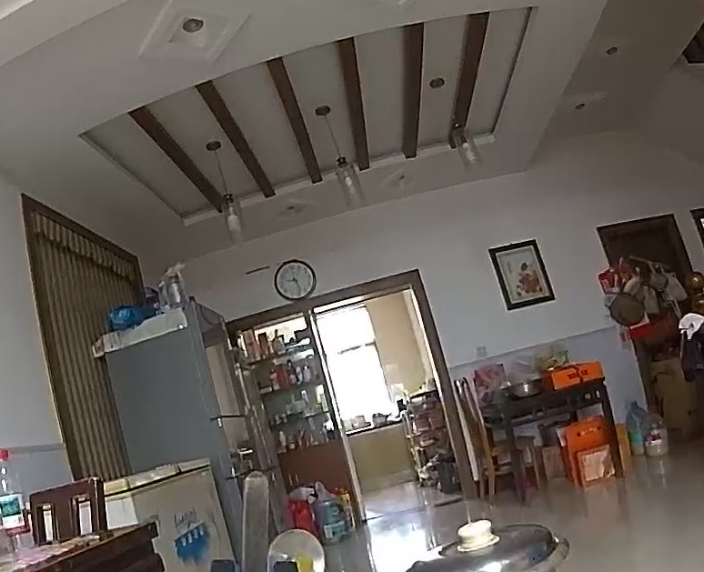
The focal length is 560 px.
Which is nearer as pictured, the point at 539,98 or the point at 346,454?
the point at 539,98

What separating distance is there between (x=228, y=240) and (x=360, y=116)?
6.105 feet

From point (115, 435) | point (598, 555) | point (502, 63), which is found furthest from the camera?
point (502, 63)

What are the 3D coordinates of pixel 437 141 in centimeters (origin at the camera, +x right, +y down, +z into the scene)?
(71.0, -119.2, 443.2)

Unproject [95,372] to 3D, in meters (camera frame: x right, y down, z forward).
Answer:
(-1.511, 0.472, 3.031)

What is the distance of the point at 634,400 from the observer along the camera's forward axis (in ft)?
15.187

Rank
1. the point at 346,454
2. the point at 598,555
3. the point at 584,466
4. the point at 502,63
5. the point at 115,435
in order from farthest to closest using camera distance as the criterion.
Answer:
the point at 346,454 > the point at 584,466 > the point at 502,63 > the point at 115,435 > the point at 598,555

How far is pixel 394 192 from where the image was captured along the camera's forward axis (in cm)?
500.7

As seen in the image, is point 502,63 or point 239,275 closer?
point 502,63

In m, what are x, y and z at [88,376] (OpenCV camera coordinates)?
(-1.506, 0.483, 2.930)

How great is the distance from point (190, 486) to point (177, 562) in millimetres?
473

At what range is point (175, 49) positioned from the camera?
239.5cm

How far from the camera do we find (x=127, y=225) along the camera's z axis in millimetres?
3974

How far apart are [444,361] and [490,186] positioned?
1.708 m

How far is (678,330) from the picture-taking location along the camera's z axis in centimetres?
473.3

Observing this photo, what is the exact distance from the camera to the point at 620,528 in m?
2.529

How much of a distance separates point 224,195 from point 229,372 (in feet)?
4.460

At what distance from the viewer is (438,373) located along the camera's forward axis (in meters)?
4.894

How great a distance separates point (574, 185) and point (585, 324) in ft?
4.350

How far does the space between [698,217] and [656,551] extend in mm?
4197

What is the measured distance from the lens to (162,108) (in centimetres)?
294.5

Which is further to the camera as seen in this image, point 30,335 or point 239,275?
point 239,275

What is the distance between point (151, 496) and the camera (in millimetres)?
1857
